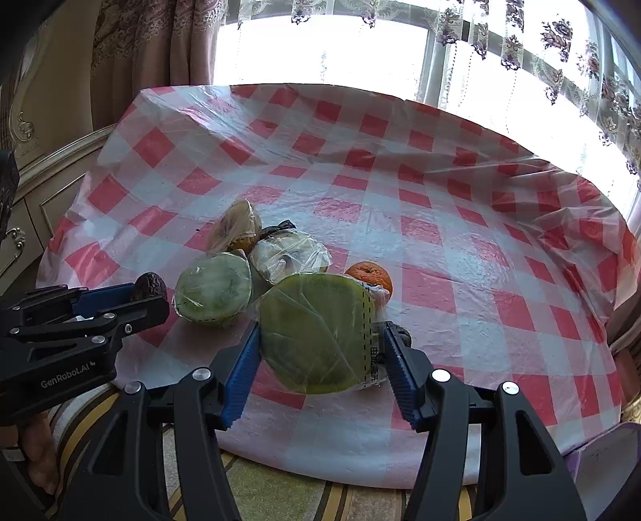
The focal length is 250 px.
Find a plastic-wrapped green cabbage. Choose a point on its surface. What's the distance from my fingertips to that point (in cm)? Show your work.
Where the fingertips would meet: at (324, 333), depth ≈ 12.9 cm
Plastic-wrapped green cabbage: at (317, 339), depth ≈ 10.9 cm
Forward = object depth - fingertip depth = 10.9 - 12.9 = -2.0 cm
Right of the fingertips ≈ -0.3 cm
Down from the fingertips ≈ -0.3 cm
Straight-line distance = sqrt(forward^2 + right^2 + down^2) = sqrt((-2.0)^2 + (-0.3)^2 + (-0.3)^2) = 2.0 cm
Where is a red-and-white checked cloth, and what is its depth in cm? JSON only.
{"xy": [508, 259], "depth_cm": 28.4}
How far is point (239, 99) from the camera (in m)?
0.473
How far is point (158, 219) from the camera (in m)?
0.267
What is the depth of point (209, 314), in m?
0.144
